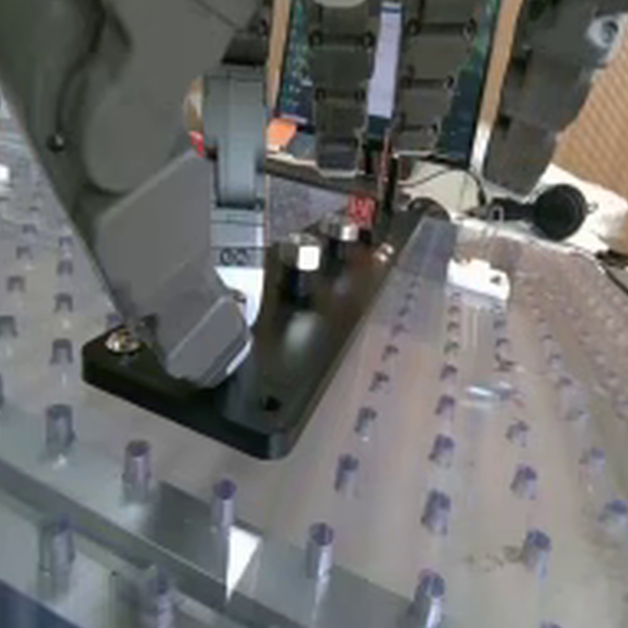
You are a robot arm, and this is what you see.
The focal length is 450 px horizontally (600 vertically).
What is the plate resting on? A clear sheet full of holes
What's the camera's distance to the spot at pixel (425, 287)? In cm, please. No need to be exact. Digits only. 27
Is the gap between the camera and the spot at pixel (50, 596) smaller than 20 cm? Yes
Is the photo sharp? No, it's rather soft and blurry, with little fine detail.
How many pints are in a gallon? There are eight pints in a gallon.
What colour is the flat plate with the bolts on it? Black
